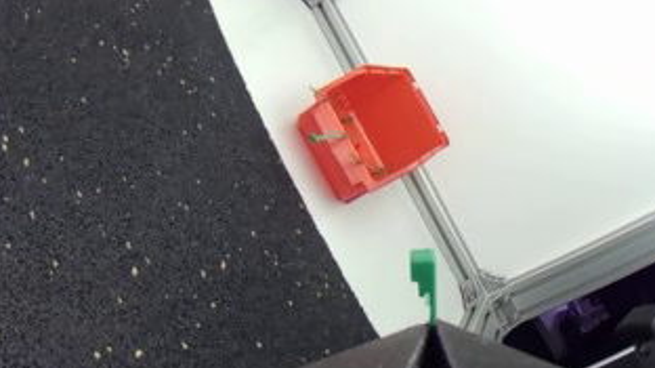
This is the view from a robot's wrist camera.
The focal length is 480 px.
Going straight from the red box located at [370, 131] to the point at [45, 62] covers 55 cm.
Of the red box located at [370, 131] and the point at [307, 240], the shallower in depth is the point at [307, 240].
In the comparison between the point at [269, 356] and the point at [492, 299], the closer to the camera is the point at [269, 356].
